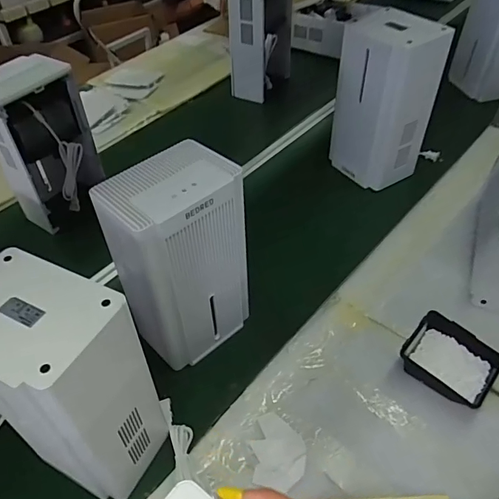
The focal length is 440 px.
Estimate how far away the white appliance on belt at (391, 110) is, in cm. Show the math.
Endpoints: (406, 12), (359, 185)
Physical size: about 42.8 cm
Apparent size = sqrt((406 - 359)^2 + (185 - 12)^2) = 179 px
Depth = focal length * physical size / apparent size = 440 * 42.8 / 179 = 105.2 cm
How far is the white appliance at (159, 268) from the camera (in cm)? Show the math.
Endpoints: (150, 156), (219, 345)
Physical size: about 34.2 cm
Apparent size = sqrt((219 - 150)^2 + (345 - 156)^2) = 201 px
Depth = focal length * physical size / apparent size = 440 * 34.2 / 201 = 74.9 cm
